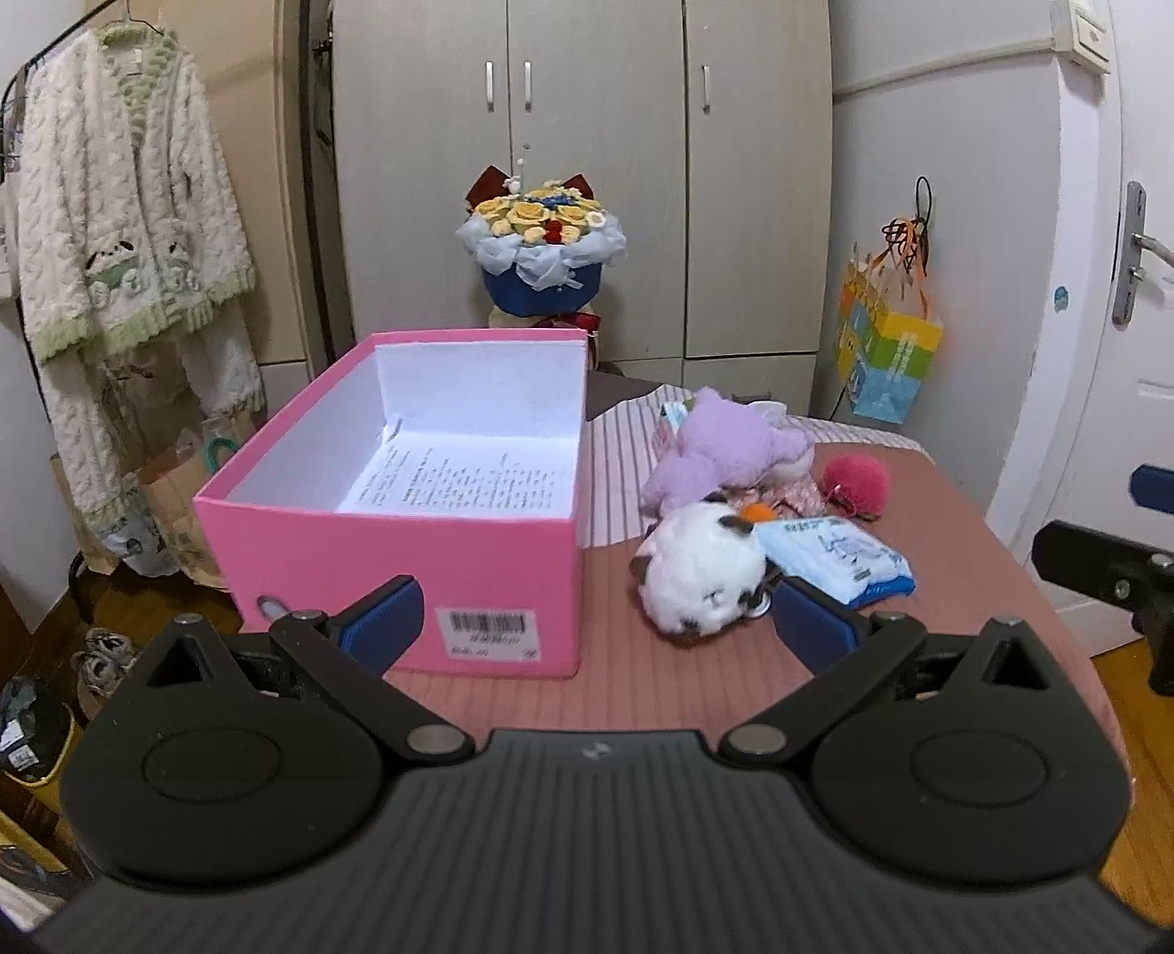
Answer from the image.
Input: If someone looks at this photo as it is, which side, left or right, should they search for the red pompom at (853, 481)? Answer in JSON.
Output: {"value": "right"}
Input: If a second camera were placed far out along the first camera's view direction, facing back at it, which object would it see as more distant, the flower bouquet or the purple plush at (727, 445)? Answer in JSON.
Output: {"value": "the purple plush"}
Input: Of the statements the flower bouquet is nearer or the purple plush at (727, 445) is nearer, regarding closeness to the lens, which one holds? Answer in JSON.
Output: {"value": "the purple plush is nearer"}
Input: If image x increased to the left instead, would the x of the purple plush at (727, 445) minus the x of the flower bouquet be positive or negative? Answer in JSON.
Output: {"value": "negative"}
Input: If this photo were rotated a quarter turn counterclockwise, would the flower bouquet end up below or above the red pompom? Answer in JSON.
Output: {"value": "below"}
